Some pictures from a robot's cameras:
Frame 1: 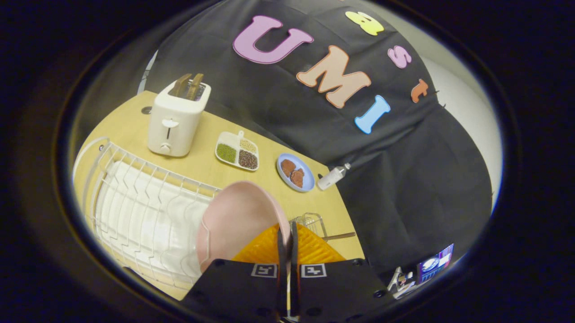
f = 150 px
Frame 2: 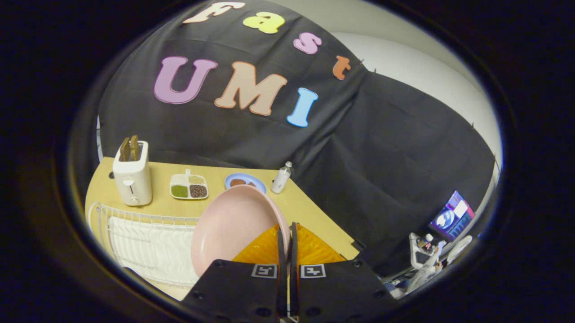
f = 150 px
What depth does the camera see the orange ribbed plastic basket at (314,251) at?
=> 8.8 cm.
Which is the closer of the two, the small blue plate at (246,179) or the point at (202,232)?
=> The point at (202,232).
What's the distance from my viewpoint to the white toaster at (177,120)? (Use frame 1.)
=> 24.9 cm.
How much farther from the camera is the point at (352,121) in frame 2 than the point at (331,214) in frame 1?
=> 58.4 cm.
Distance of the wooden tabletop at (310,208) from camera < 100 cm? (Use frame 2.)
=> Yes.
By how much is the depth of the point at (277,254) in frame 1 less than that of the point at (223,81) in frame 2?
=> 55.3 cm.
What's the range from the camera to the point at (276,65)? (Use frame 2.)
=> 73.7 cm.
